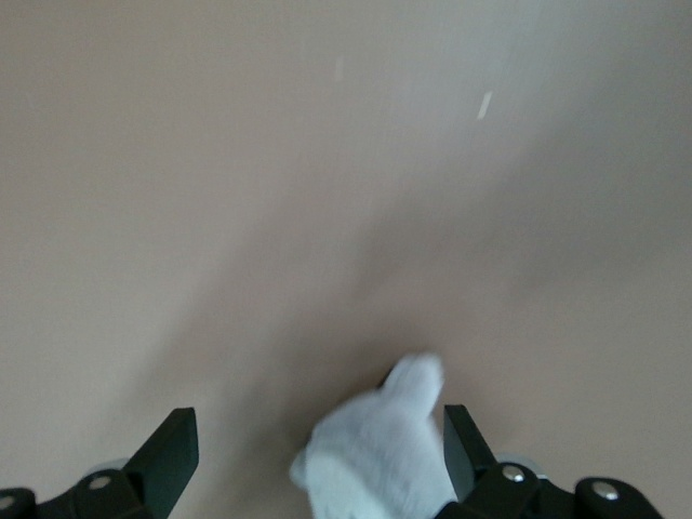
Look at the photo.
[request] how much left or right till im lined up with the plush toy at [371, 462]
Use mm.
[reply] right by 22
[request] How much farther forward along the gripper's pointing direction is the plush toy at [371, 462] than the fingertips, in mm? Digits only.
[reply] 33
